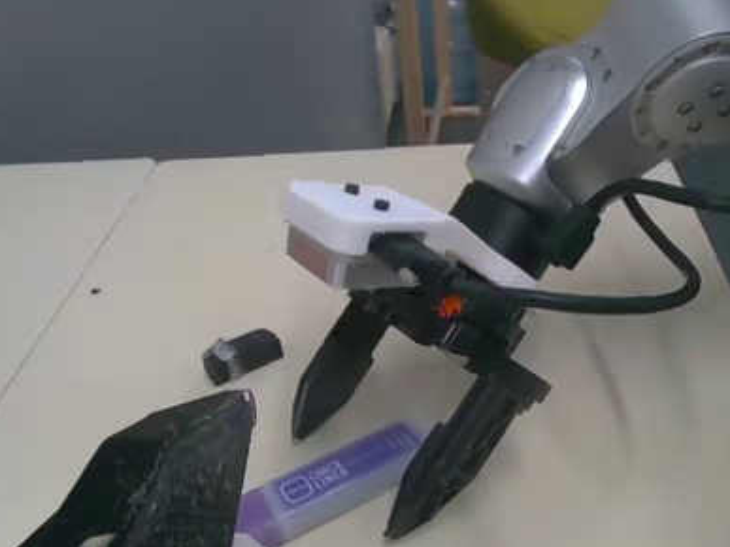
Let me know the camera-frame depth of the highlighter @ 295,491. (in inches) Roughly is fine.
12 inches
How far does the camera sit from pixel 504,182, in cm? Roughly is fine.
29 centimetres
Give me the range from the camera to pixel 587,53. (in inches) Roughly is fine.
11 inches
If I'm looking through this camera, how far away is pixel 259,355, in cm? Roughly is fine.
38 centimetres
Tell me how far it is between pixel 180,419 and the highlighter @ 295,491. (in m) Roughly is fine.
0.22 metres
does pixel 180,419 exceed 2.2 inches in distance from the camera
yes
